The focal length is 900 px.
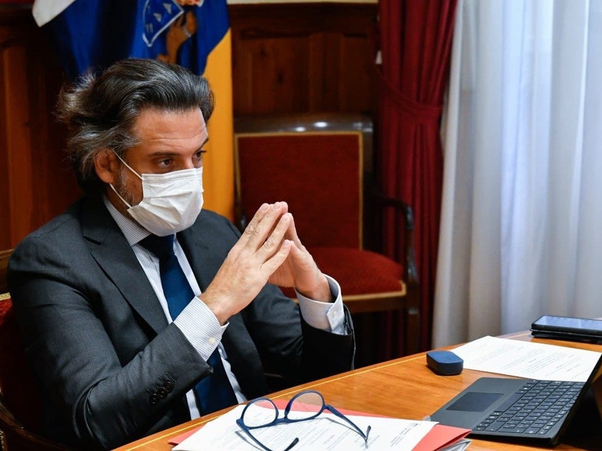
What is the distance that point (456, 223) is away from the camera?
362 cm

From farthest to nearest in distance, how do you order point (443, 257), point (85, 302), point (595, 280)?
point (443, 257) > point (595, 280) > point (85, 302)

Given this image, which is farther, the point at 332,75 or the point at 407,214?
the point at 332,75

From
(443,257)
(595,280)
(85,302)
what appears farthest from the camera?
(443,257)

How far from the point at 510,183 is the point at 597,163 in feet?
1.59

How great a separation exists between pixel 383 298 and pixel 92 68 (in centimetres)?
132

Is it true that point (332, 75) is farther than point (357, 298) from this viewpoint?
Yes

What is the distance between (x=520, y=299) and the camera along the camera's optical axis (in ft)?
10.9

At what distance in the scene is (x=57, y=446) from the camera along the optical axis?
4.86 ft

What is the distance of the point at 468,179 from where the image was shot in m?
3.58

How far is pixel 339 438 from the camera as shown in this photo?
127 centimetres

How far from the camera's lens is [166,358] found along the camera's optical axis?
5.02 ft

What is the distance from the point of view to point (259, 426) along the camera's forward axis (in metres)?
1.31

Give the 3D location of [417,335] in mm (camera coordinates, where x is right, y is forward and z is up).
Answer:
(439, 3378, -413)

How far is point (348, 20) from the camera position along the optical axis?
4069 millimetres

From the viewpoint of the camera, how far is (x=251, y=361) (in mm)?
1842

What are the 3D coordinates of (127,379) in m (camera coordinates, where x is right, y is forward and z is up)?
(-0.29, 1.52, -0.26)

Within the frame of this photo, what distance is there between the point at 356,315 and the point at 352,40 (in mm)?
1259

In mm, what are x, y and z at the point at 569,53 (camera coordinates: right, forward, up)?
(902, 3001, 578)

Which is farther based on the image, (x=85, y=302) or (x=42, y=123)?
(x=42, y=123)

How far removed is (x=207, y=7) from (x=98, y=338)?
2.03 metres

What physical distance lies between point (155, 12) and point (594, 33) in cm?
150

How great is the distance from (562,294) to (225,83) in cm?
149
